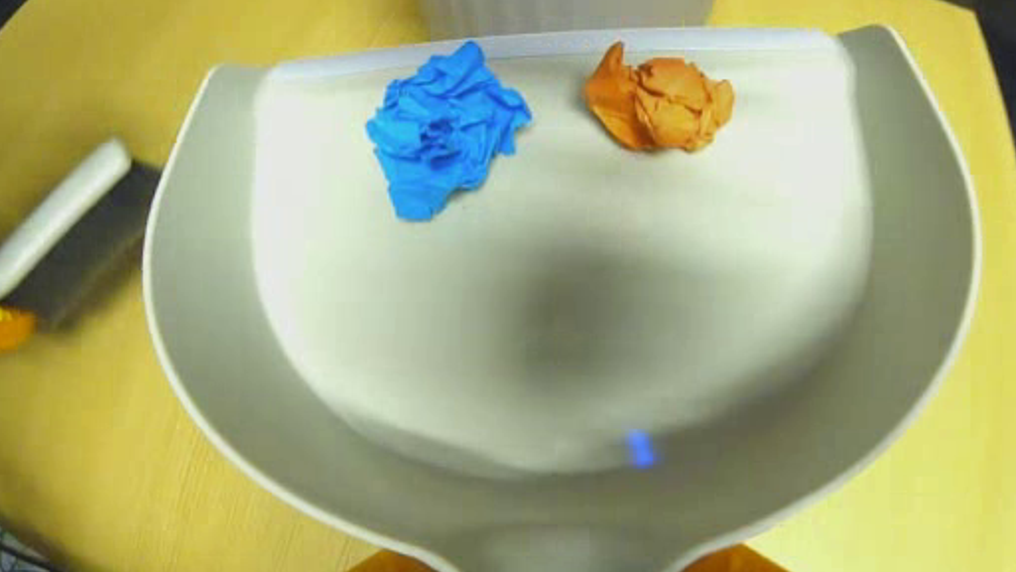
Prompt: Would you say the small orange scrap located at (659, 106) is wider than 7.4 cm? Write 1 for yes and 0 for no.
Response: 0

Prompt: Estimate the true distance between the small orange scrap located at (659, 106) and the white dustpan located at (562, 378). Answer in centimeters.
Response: Approx. 9.1 cm.

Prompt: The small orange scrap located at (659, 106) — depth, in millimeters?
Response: Approx. 177 mm.

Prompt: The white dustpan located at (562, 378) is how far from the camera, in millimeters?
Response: Approx. 166 mm.

